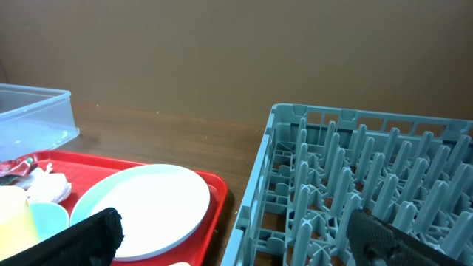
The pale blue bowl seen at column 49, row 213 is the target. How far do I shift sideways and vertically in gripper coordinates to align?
Left by 22.7 centimeters; down by 14.0 centimeters.
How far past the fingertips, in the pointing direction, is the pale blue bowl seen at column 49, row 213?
14.9 centimeters.
